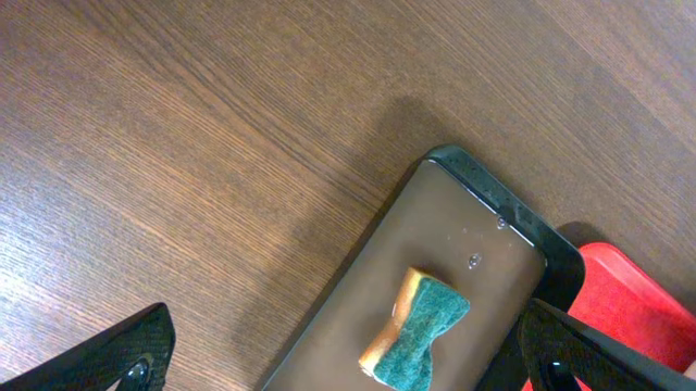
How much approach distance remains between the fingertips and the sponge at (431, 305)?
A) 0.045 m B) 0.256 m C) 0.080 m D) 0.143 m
D
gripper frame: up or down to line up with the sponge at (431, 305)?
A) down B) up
A
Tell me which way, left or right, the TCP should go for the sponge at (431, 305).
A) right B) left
A
